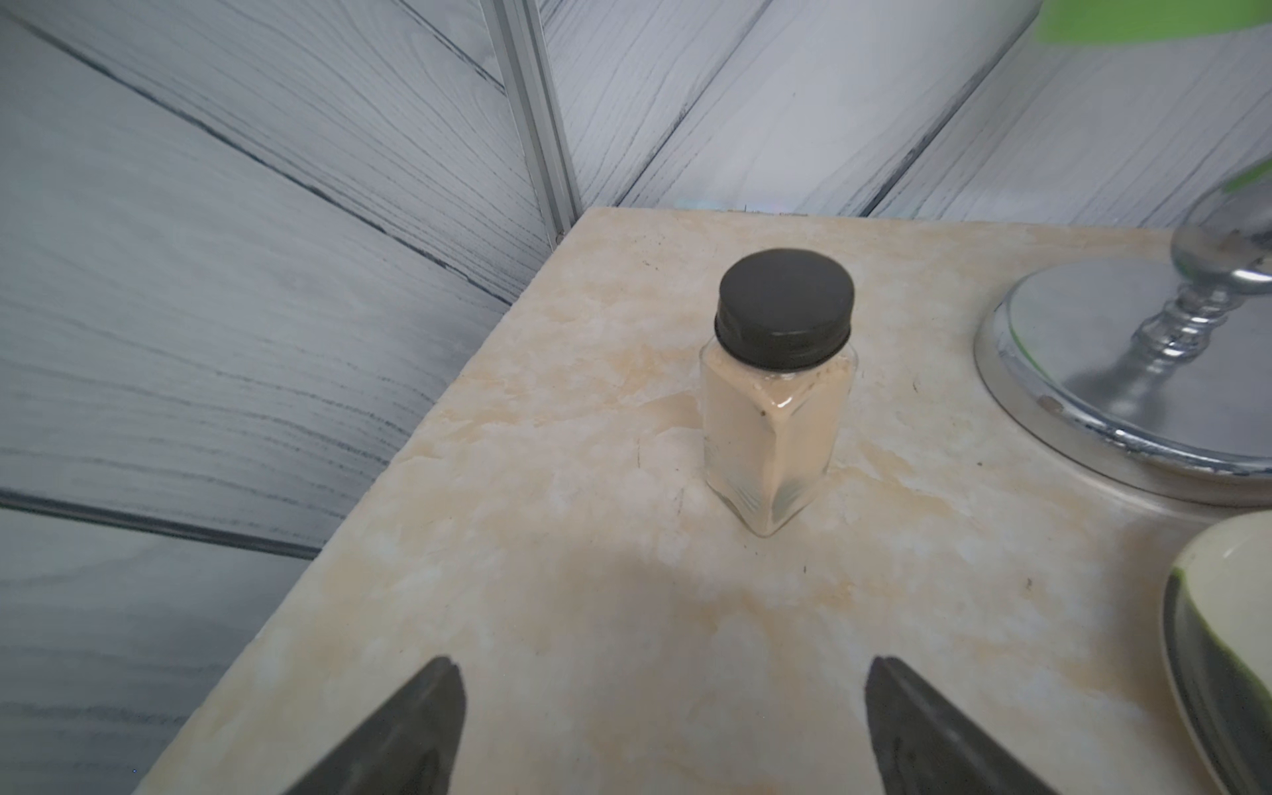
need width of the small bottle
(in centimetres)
5.0 centimetres.
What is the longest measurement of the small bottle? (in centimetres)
10.6 centimetres.
